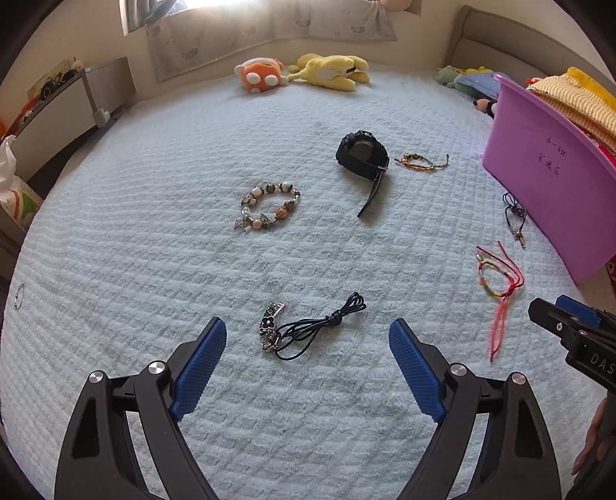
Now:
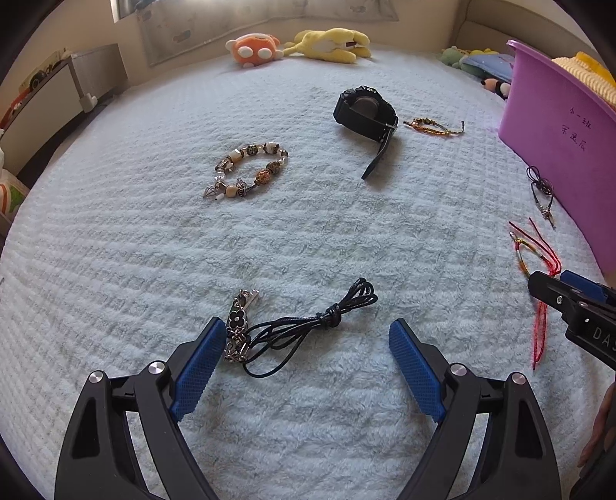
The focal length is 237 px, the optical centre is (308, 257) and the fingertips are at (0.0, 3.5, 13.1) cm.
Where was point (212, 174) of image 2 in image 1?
[239, 207]
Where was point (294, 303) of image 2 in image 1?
[309, 309]
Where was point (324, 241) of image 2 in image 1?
[329, 266]
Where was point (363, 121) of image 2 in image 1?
[359, 165]
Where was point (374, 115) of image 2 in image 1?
[369, 156]
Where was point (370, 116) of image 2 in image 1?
[366, 159]
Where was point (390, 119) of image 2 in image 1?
[382, 160]
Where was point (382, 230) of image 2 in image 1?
[371, 257]
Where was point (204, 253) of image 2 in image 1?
[240, 274]
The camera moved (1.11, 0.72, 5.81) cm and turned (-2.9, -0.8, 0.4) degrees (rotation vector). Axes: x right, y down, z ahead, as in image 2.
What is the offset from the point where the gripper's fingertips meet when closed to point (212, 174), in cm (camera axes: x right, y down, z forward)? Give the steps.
In image 1: (239, 207)
Lens distortion: too large to triangulate
Depth by eye ≈ 18.5 cm
Right of the camera ≈ -8.3 cm
Down from the camera ≈ -7.2 cm
Offset = (right, down, depth) − fingertips = (-8.3, -7.2, 18.5) − (0.0, 3.5, 13.1) = (-8.3, -10.7, 5.4) cm
Between the fingers? no
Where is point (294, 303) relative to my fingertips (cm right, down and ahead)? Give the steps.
In image 1: (309, 309)
Lens distortion: small
Without the rotation = (309, 309) rotated by (2.9, 0.8, -0.4) degrees = (313, 297)
Shift in x = 313 − 294 = 19 px
Pixels from centre = 313 − 308 = 5 px
Depth = (focal length × move right − pixels from centre × move ahead) ÷ shift = (237 × 1.11 − 5 × 5.81) ÷ 19 = (263.07 − 29.05) ÷ 19 = 234.02 ÷ 19 = 12.3 cm
Right of the camera = (x − centre x) × depth ÷ focal length = (294 − 308) × 12.3 ÷ 237 = -0.7 cm
Down from the camera = (y − centre y) × depth ÷ focal length = (303 − 257) × 12.3 ÷ 237 = 2.4 cm
Offset = (right, down, depth) − fingertips = (-0.7, 2.4, 12.3) − (0.0, 3.5, 13.1) = (-0.7, -1.1, -0.8) cm
Between the fingers? maybe
